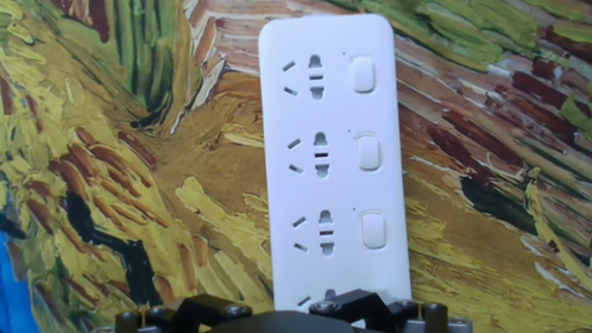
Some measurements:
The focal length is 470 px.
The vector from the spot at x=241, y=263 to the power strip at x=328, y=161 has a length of 0.080 m.
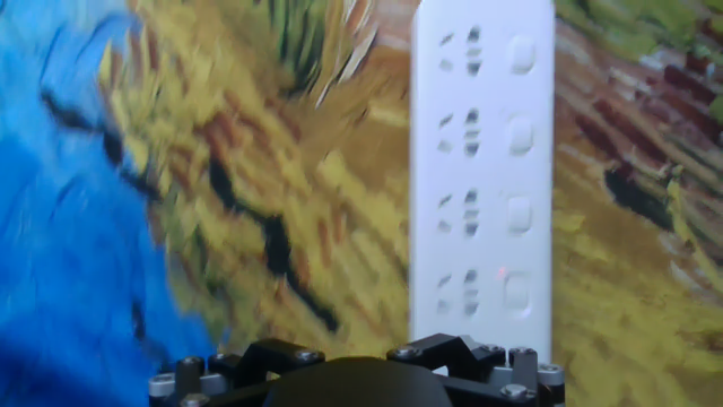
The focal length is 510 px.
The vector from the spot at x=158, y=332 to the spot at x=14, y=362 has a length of 0.088 m.
